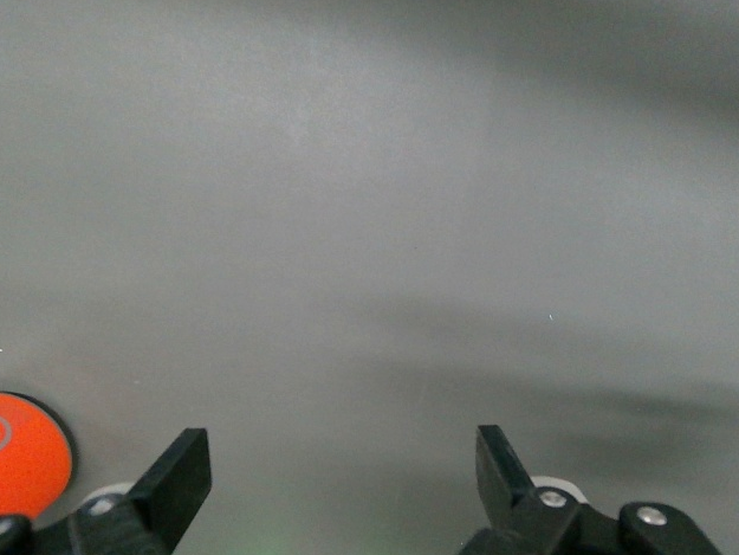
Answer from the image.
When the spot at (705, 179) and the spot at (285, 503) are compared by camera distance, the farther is the spot at (285, 503).
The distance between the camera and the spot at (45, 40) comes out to 53.2 centimetres.
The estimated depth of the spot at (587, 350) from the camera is 57.9 centimetres.
